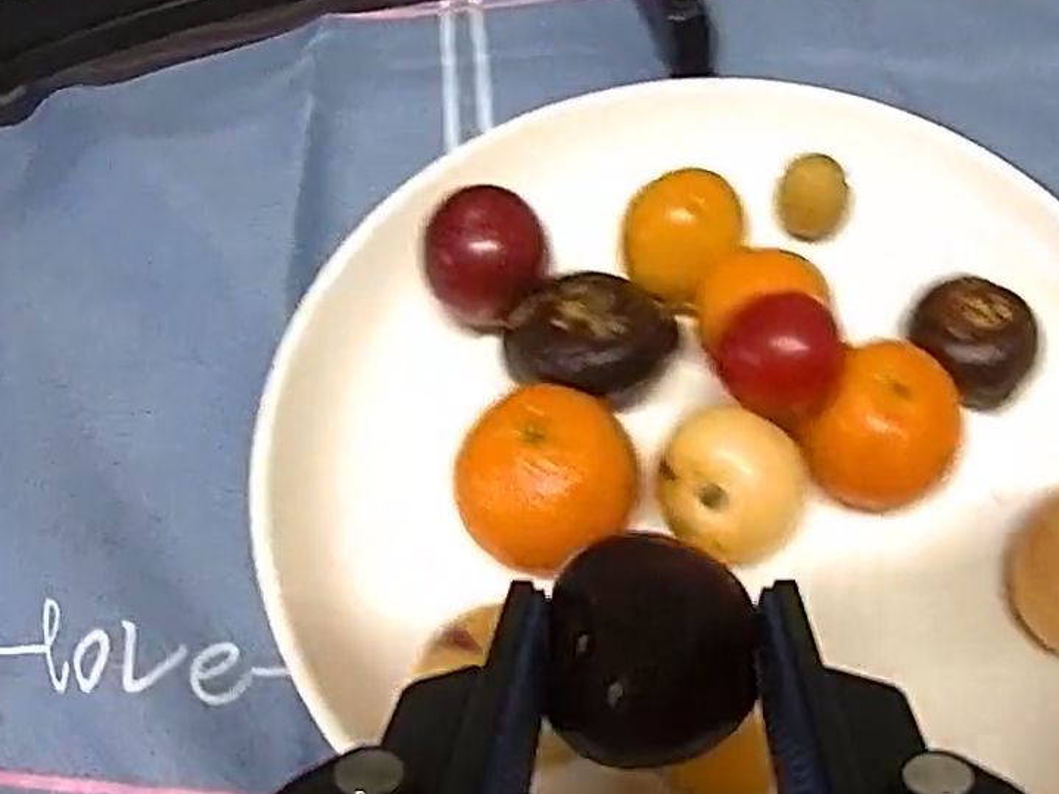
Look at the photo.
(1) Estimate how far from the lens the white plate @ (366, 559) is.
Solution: Depth: 22 centimetres.
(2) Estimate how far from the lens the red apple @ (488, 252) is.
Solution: Depth: 24 centimetres.
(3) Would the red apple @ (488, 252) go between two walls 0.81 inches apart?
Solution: no
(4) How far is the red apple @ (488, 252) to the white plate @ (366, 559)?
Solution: Approximately 9 centimetres.
